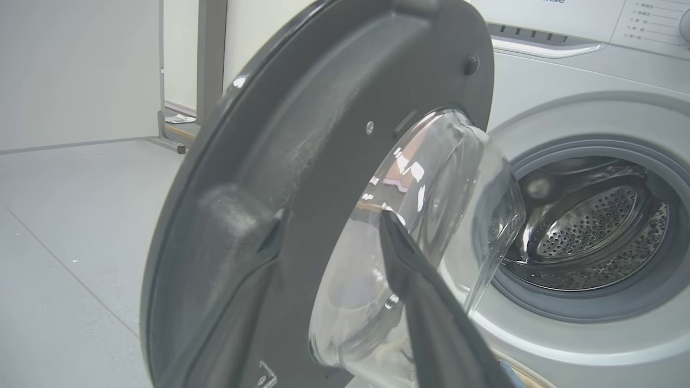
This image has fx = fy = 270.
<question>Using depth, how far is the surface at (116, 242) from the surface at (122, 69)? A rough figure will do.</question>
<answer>Measured point to point, the surface at (116, 242) and the surface at (122, 69) are 1.1 m apart.</answer>
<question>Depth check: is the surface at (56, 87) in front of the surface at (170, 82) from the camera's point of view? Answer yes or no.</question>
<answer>yes</answer>
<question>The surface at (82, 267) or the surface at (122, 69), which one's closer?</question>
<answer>In the comparison between the surface at (122, 69) and the surface at (82, 267), the closer to the camera is the surface at (82, 267).</answer>
